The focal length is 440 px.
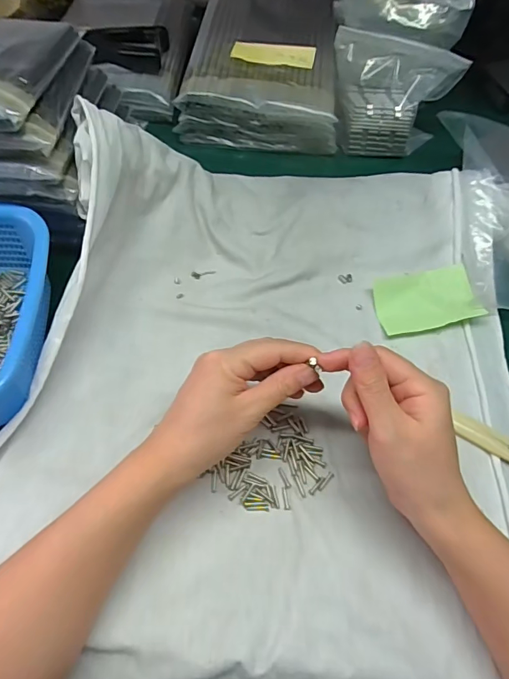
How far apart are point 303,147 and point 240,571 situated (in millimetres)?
467

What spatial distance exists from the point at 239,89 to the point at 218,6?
0.171 meters

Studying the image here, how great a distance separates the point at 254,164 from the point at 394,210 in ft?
0.668

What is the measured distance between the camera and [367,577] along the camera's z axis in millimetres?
309

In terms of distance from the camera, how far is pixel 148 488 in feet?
0.875

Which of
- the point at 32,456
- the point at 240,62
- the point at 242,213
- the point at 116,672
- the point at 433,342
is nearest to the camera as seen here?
the point at 116,672

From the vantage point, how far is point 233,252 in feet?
1.492

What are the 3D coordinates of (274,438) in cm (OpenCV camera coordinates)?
(1.7, 8.1, 36.1)

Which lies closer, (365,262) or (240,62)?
(365,262)

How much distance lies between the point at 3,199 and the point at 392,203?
0.375 metres

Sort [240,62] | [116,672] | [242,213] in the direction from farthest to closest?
[240,62] → [242,213] → [116,672]

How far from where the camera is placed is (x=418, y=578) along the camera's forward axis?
311mm

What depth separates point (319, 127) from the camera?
0.507 meters

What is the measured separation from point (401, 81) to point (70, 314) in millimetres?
437

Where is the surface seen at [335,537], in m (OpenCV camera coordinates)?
(0.059, 0.145, 0.322)

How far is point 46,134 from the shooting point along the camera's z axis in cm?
34.2

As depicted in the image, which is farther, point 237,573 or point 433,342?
point 433,342

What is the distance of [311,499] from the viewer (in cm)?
33.8

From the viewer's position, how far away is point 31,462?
341 millimetres

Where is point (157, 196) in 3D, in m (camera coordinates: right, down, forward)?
(-0.095, -0.140, 0.430)

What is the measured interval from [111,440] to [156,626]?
13.7cm

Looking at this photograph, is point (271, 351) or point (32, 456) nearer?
point (271, 351)

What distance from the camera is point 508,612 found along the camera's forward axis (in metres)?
0.253
